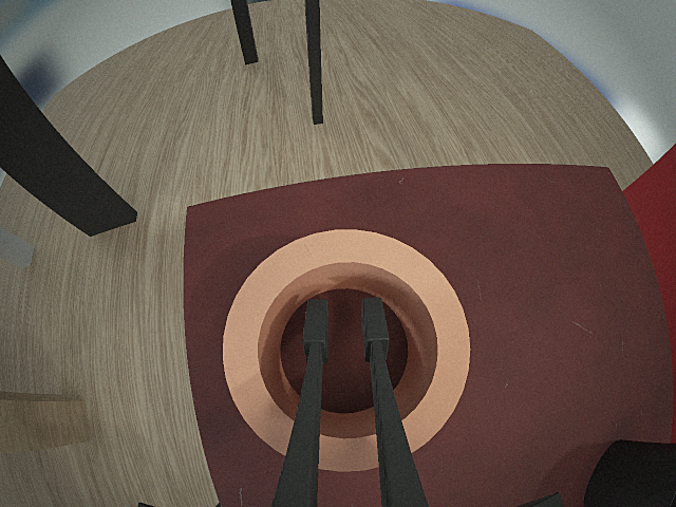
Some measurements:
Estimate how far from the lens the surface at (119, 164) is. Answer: 119.8 cm
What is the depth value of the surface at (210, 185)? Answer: 111.4 cm
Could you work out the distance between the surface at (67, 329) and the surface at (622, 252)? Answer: 190.9 cm
